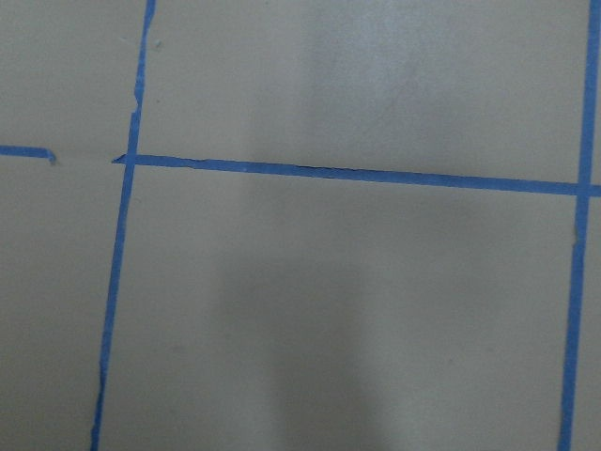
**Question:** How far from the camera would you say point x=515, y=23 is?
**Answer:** 37.5 centimeters

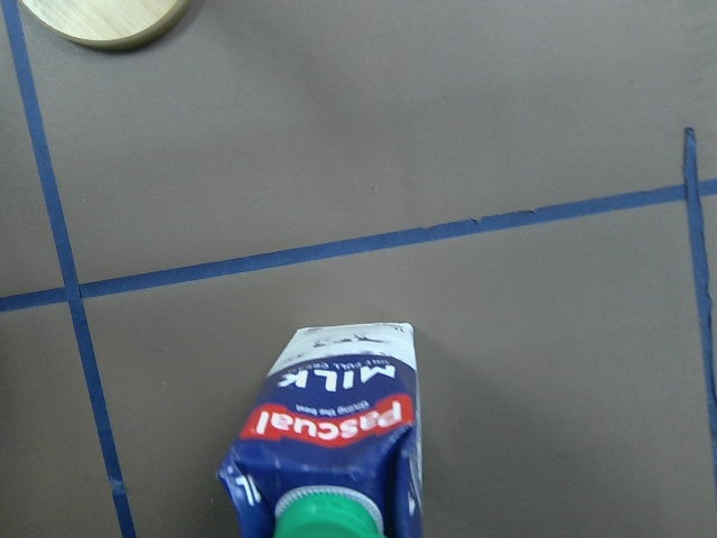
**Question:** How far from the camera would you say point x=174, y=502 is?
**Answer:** 35.0 centimeters

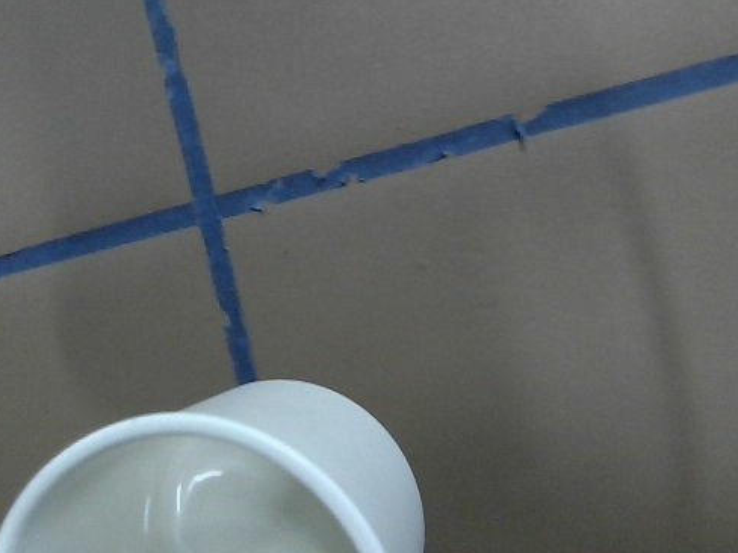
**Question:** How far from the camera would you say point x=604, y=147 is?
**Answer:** 25.5 centimeters

